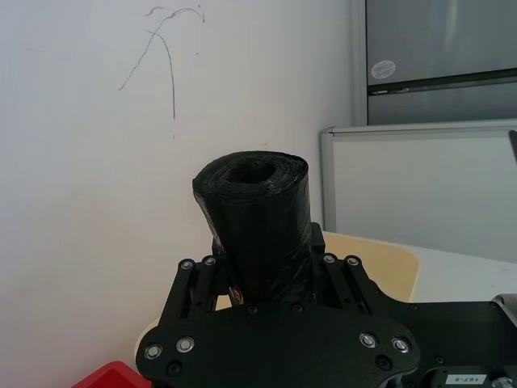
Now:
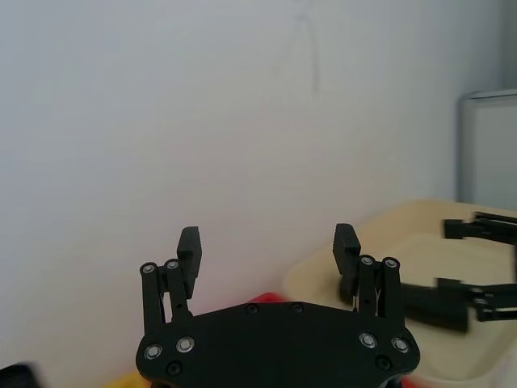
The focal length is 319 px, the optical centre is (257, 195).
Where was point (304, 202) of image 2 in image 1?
[163, 241]
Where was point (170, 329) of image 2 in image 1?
on the gripper
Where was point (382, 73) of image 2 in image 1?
[247, 103]
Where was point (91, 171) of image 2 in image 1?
out of view
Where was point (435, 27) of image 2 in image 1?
[295, 65]
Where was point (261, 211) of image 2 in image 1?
[105, 257]
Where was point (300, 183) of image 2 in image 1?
[156, 221]
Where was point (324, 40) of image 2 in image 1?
[180, 61]
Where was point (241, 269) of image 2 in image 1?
[78, 335]
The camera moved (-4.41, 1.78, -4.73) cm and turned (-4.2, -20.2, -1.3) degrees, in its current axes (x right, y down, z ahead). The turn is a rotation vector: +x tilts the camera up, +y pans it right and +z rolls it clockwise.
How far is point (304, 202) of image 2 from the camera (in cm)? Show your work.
Same point in image 1: (163, 241)
Lens distortion: small
Corrected for the turn = (163, 241) rotated by (4.2, 20.2, 1.3) degrees = (278, 215)
Disparity in x = 278 - 304 = -26 px
Pixels from centre = 278 - 257 = 21 px
Depth = (focal length × move right - pixels from centre × move ahead) / disparity = (319 × (-4.41) - 21 × (-4.73)) / (-26) = (-1406.79 - (-99.33)) / (-26) = -1307.46 / (-26) = 50.3 cm
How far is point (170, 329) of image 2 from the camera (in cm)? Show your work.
Same point in image 1: it moves with the camera, so can't triangulate
Depth ≈ 11.3 cm
